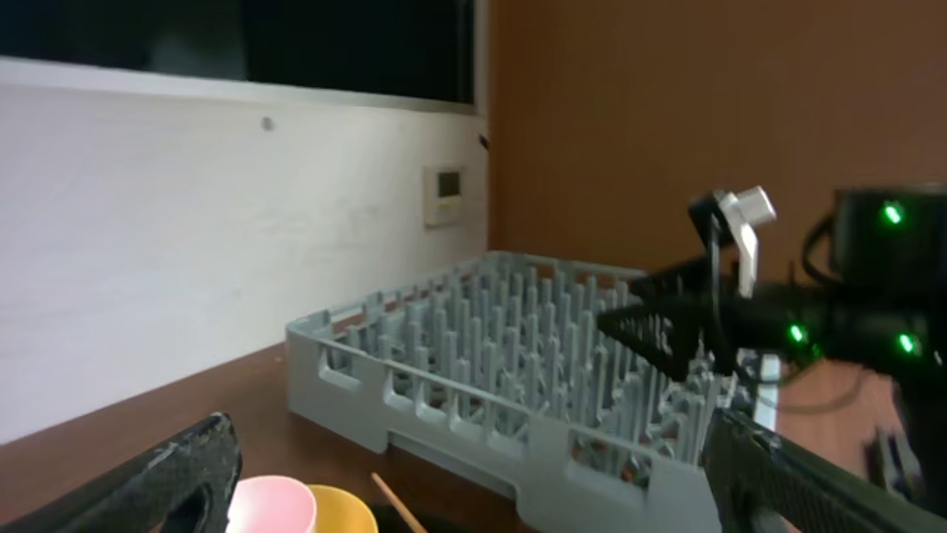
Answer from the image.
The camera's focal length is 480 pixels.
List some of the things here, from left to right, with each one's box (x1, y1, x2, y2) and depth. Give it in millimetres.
- gray dish rack: [287, 252, 752, 533]; 615 mm
- white thermostat: [425, 167, 463, 227]; 1057 mm

